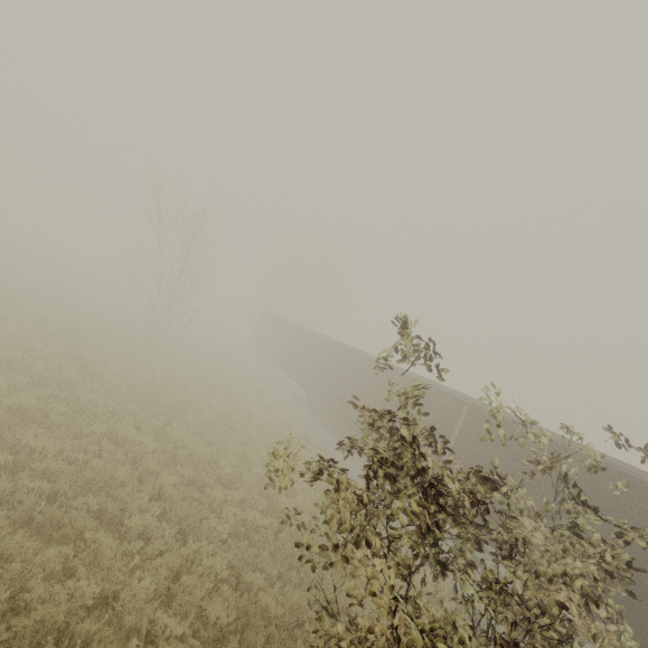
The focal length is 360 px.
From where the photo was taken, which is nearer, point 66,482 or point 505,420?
point 66,482

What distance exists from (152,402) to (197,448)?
3.63 meters

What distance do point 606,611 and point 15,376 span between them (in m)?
14.2

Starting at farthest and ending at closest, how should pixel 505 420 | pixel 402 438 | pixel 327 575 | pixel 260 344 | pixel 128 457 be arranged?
pixel 260 344
pixel 505 420
pixel 128 457
pixel 327 575
pixel 402 438

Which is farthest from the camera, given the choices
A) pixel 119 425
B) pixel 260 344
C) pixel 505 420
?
pixel 260 344

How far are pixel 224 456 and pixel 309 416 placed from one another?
33.7 feet

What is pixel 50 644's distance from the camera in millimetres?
4792

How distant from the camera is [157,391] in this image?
48.1ft

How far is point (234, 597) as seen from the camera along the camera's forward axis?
690 centimetres

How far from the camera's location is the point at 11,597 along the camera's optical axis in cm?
537

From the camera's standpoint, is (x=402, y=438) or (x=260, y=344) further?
(x=260, y=344)

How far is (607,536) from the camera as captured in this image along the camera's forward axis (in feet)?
29.0

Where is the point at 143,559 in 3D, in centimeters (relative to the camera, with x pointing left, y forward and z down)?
(350, 708, 458)

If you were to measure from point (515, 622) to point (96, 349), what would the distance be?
60.6 ft

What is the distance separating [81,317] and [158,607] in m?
20.0

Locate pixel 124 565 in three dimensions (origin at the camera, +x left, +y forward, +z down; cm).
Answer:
(356, 651, 433)

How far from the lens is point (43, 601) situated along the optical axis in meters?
5.24

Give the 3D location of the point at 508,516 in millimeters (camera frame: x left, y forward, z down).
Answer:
(-2075, 4051, 2164)

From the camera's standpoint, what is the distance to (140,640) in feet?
18.1

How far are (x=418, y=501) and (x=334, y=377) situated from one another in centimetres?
1840

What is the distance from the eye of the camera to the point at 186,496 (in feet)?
30.5

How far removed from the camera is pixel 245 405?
1942 cm

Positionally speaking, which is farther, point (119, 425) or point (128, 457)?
point (119, 425)
